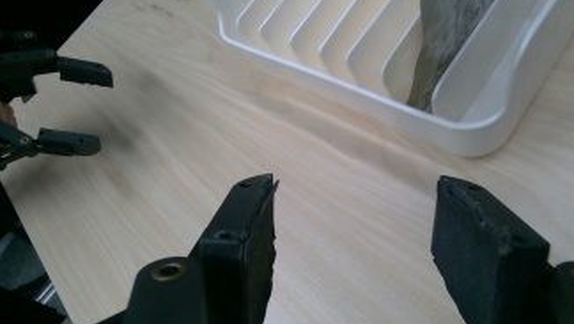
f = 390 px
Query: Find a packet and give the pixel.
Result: (456, 7)
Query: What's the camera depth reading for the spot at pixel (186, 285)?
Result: 0.065 m
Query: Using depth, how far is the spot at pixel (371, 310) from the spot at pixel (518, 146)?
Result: 0.128 m
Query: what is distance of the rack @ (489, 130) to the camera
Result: 0.181 m
